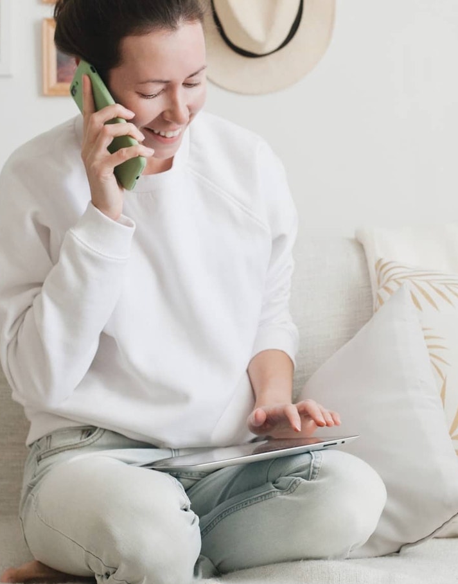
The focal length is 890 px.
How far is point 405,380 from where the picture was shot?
1421 millimetres

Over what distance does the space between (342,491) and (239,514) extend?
0.15m

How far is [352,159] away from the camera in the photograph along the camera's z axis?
85.4 inches

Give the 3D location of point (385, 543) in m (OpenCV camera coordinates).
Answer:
(0.23, 0.38, 1.35)

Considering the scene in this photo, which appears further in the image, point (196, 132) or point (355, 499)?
point (196, 132)

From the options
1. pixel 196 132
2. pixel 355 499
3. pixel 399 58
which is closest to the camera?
pixel 355 499

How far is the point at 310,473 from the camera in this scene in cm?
125

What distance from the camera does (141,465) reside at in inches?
51.6

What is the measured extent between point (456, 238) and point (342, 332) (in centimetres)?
32

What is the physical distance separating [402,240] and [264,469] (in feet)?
2.13

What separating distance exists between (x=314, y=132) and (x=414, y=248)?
0.54m

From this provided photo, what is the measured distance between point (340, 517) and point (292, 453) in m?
0.10

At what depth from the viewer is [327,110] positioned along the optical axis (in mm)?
2155

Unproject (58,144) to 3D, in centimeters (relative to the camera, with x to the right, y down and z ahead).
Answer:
(-26, -23, 137)

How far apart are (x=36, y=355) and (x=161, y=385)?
0.63ft

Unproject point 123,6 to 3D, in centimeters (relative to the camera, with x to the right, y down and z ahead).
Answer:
(-15, -40, 123)

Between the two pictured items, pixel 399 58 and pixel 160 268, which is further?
pixel 399 58

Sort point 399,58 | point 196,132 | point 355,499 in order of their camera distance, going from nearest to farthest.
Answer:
point 355,499 < point 196,132 < point 399,58

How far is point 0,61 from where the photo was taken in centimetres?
211

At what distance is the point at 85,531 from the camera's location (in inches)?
45.5

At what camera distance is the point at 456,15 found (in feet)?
7.00

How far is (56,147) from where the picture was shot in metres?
1.36
